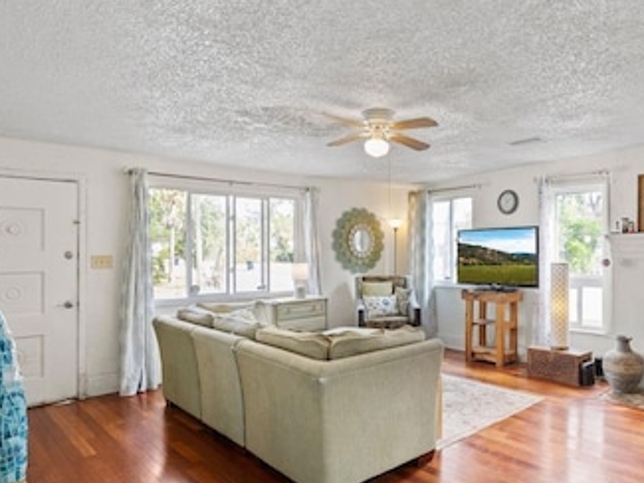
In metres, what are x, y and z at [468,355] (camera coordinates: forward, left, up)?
(5.56, -1.80, -1.36)

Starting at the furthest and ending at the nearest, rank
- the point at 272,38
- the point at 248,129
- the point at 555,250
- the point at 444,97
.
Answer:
the point at 555,250 > the point at 248,129 > the point at 444,97 > the point at 272,38

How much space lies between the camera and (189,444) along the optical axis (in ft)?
11.8

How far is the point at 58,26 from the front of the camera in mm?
2391

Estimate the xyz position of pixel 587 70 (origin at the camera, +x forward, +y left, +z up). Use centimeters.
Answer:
(245, -148, 95)

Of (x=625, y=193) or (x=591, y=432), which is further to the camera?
(x=625, y=193)

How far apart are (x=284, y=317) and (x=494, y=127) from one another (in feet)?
10.7

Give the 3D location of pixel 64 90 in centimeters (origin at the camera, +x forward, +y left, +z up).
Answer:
(329, 146, 90)

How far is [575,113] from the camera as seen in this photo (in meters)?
3.23

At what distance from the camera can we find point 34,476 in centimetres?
324

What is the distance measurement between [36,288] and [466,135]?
399cm

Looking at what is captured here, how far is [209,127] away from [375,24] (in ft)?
7.16

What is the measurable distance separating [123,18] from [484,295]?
4.43 meters

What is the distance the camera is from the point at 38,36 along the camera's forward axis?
251cm

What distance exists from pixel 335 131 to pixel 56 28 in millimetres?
2040

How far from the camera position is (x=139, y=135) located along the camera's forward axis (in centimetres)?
441

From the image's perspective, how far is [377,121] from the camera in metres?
3.27

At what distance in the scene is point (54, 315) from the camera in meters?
4.94

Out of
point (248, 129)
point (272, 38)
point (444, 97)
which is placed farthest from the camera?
point (248, 129)

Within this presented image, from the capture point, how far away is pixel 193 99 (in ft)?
10.9

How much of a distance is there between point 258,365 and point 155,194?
120 inches

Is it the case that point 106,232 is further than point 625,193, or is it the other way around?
point 106,232

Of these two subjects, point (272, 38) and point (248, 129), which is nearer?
point (272, 38)
